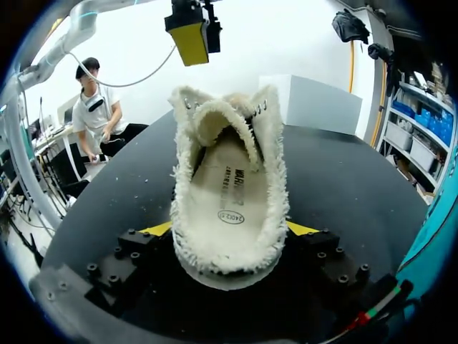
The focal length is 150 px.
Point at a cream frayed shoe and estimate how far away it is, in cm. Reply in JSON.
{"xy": [230, 209], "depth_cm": 10.1}
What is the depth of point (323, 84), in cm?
29.7
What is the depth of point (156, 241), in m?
0.068
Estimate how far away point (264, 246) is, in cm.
6.2
